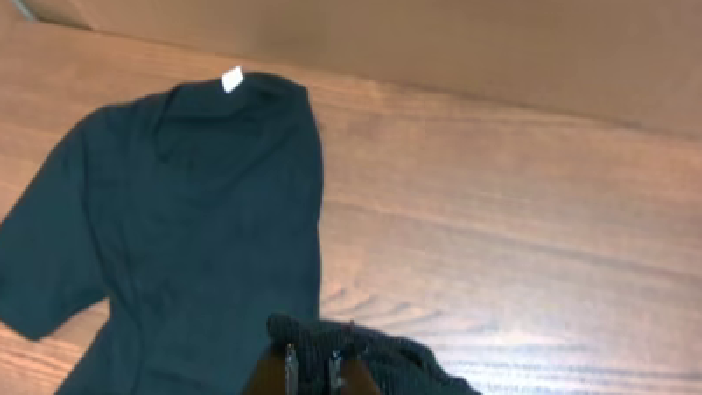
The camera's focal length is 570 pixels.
Q1. what depth is the surface at (114, 387) at
In cm, please. Round it.
A1. 51 centimetres

Q2. How far off is the surface at (114, 193) from whoever took this picture? In cm, please. Round it.
A2. 60 centimetres

Q3. closer to camera: the surface at (298, 97) or the surface at (256, 381)?
A3. the surface at (256, 381)

